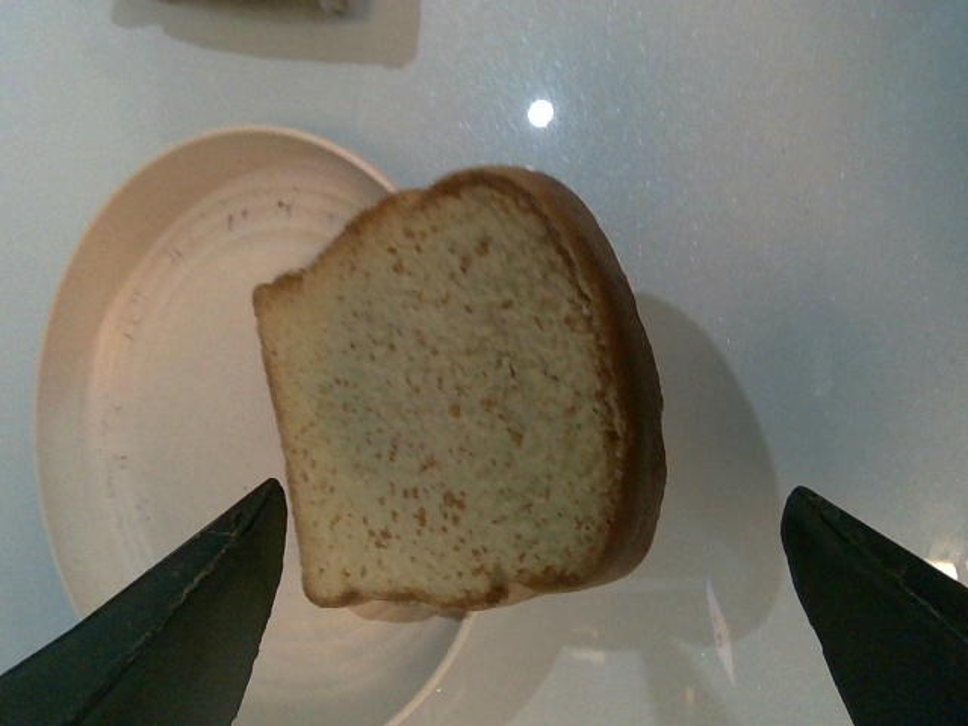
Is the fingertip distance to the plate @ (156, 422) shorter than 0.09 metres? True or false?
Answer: false
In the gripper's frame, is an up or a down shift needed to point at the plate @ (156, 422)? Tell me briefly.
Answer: You'd move down.
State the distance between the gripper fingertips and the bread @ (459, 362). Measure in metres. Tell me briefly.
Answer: approx 0.052 metres
